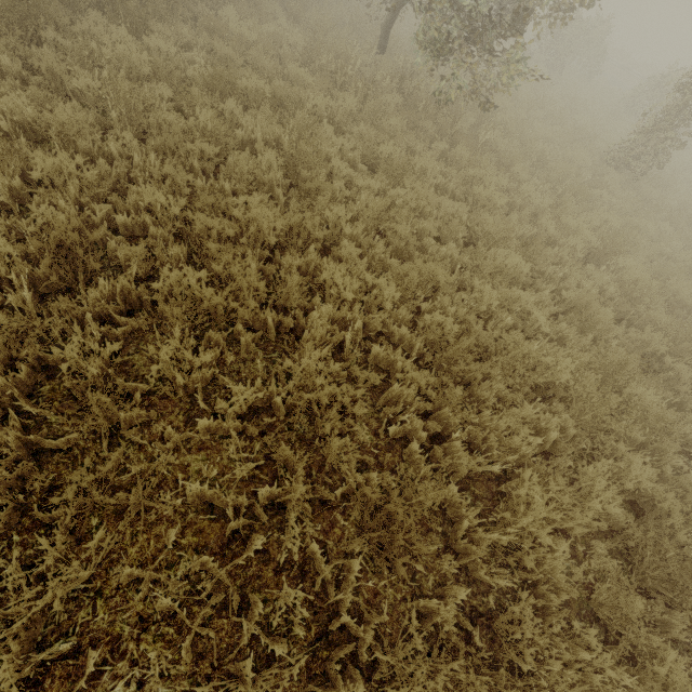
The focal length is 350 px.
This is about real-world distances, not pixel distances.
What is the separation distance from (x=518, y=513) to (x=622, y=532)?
1783 mm

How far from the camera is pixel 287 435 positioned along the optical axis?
3.31 metres

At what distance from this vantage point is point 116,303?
3.25 m

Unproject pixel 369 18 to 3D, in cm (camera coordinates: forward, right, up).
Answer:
(1288, 87, 1218)

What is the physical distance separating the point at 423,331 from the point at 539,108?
14.2 metres

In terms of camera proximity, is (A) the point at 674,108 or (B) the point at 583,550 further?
(A) the point at 674,108

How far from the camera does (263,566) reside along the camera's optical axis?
8.74 feet

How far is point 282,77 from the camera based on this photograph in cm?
818

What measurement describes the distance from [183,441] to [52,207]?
2718mm

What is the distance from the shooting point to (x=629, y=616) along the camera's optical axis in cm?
286

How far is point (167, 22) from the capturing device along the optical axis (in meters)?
7.09

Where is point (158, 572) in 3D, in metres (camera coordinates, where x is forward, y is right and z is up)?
(2.46, -1.33, -1.61)

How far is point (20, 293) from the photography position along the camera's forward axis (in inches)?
121

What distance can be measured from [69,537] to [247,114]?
656cm

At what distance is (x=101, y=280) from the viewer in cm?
322

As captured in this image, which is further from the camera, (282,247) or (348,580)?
(282,247)

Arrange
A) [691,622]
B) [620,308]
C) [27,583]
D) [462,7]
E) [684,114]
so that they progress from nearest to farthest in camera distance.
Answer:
[27,583], [691,622], [620,308], [462,7], [684,114]

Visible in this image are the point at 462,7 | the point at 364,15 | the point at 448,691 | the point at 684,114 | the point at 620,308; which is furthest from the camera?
the point at 364,15

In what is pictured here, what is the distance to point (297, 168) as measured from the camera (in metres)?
5.61

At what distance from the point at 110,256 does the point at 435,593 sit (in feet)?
15.1

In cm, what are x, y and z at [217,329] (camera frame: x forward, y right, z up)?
(375, -139, 18)

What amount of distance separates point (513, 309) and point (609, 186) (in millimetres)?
7020

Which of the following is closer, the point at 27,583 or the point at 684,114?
the point at 27,583
